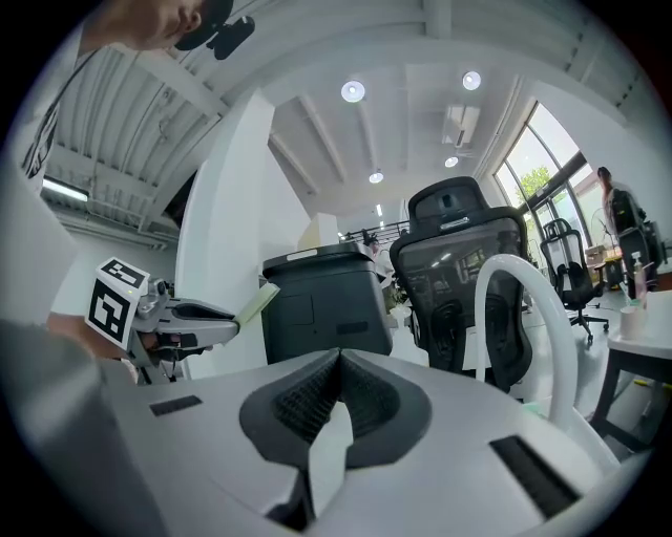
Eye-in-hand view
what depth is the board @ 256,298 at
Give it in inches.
8.4in.

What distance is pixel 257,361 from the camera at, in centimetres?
53.9cm.

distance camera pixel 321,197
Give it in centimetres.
640.6cm.

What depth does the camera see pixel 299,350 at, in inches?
23.7in.

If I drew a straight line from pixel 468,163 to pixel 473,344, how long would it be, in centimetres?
731.3cm.

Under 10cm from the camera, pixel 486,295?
Nope.

